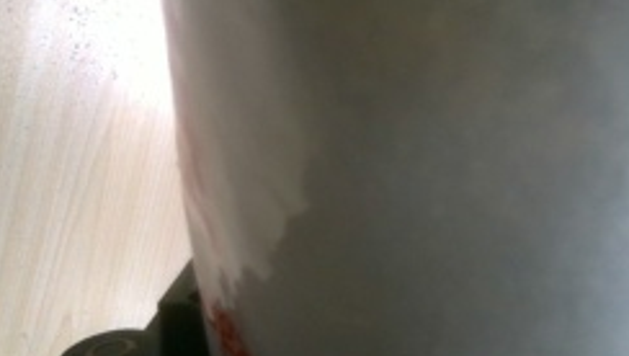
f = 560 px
estimated depth of the surface at (135, 1) - 27.0 cm
camera depth of the surface at (171, 107) - 33.2 cm
the surface at (58, 132) camera depth - 24.8 cm
distance from camera to the surface at (45, 341) - 28.7 cm
depth reading for the surface at (130, 225) - 33.2 cm
camera depth of the surface at (171, 145) - 34.7 cm
camera depth of the surface at (119, 119) - 28.9 cm
the surface at (45, 341) / the surface at (171, 145) distance - 12.6 cm
